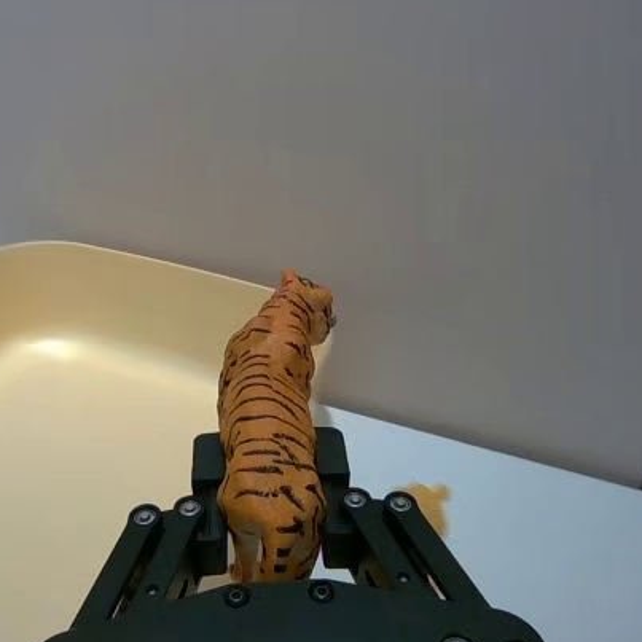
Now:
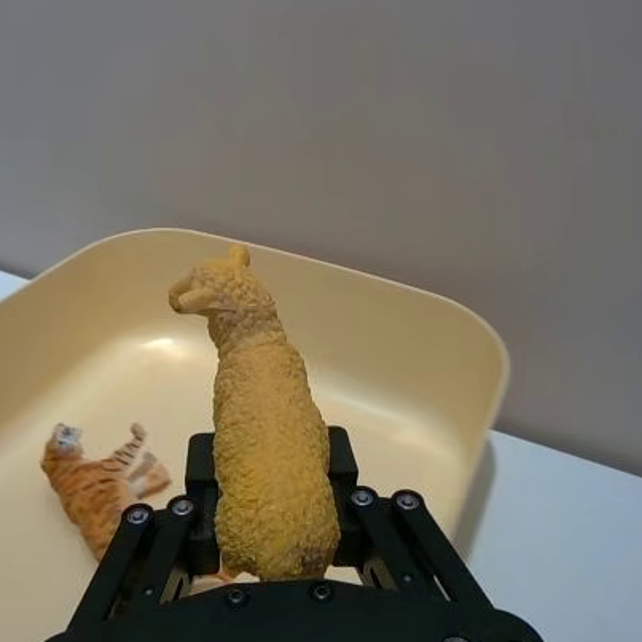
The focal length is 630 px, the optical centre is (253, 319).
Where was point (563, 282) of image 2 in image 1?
[370, 284]
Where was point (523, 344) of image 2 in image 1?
[346, 337]
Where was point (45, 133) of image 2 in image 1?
out of view
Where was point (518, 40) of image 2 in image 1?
[323, 100]
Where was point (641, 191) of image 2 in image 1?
[414, 213]
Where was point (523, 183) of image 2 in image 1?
[335, 207]
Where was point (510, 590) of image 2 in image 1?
hidden
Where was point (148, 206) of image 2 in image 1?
[41, 226]
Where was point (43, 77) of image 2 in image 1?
out of view
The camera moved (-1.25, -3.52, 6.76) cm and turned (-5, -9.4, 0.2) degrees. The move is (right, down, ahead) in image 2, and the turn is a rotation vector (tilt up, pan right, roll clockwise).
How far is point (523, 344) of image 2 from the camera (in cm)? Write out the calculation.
In image 1: (346, 337)
Lens distortion: small
Corrected for the turn = (346, 337) rotated by (5, 9.4, -0.2) degrees = (455, 281)
Parallax in x = 455 - 523 = -68 px
Pixels from centre = 455 - 253 = 202 px
Depth = (focal length * move right - pixels from centre * move ahead) / parallax = (630 * (-1.25) - 202 * 6.76) / (-68) = (-787.5 - 1365.52) / (-68) = -2153.02 / (-68) = 31.7 cm
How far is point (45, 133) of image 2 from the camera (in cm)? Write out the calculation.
In image 1: out of view, so can't triangulate
Depth by eye ≈ 40.2 cm
